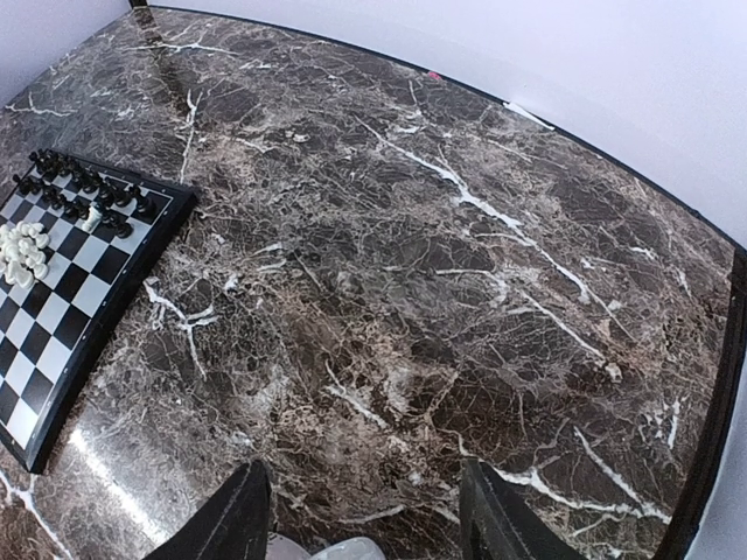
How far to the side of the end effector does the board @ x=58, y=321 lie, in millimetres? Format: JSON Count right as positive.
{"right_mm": -261}
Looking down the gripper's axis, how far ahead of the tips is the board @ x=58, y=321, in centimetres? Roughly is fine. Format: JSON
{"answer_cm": 17}
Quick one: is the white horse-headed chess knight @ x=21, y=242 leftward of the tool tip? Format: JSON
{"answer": true}
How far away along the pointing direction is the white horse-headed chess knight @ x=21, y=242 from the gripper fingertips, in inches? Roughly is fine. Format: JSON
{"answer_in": 8}
